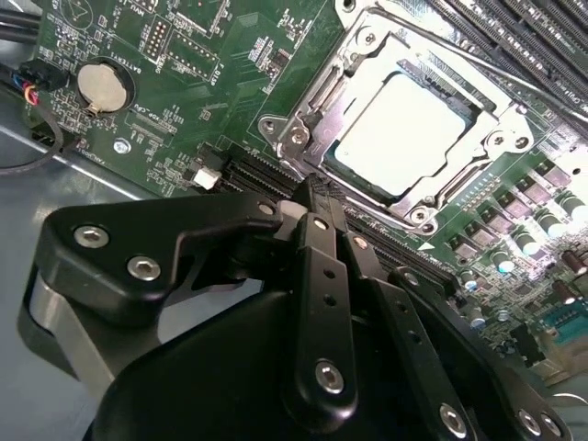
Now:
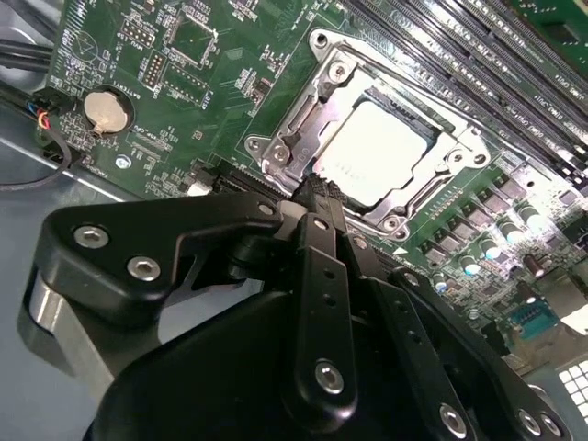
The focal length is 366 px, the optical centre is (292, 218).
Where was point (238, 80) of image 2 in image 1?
[252, 51]
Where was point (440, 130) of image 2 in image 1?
[480, 109]
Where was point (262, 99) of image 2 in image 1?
[279, 73]
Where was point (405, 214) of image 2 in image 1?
[435, 205]
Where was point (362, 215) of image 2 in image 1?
[387, 206]
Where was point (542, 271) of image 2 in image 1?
[585, 268]
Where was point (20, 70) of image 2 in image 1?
[6, 41]
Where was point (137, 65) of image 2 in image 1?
[137, 34]
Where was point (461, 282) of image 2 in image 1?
[491, 281]
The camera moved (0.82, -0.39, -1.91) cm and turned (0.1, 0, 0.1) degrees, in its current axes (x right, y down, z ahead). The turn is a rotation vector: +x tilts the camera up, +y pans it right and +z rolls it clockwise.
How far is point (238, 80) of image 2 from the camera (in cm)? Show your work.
In image 1: (252, 51)
Lens distortion: small
Corrected for the turn = (252, 51) rotated by (-0.1, 0, -0.1) degrees = (252, 52)
Shift in y = 52 − 80 = -28 px
Pixels from centre = 52 − 218 = -166 px
Depth = (focal length × move down − pixels from centre × move ahead) / shift = (366 × (-0.39) − (-166) × (-1.91)) / (-28) = (-142.74 − 317.06) / (-28) = -459.8 / (-28) = 16.4 cm
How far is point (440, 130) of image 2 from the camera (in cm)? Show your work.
In image 1: (480, 109)
Lens distortion: small
Corrected for the turn = (480, 109) rotated by (-0.1, 0, -0.1) degrees = (480, 109)
Shift in x = 480 − 440 = 40 px
Pixels from centre = 480 − 292 = 188 px
Depth = (focal length × move right − pixels from centre × move ahead) / shift = (366 × 0.82 − 188 × (-1.91)) / 40 = (300.12 − (-359.08)) / 40 = 659.2 / 40 = 16.5 cm
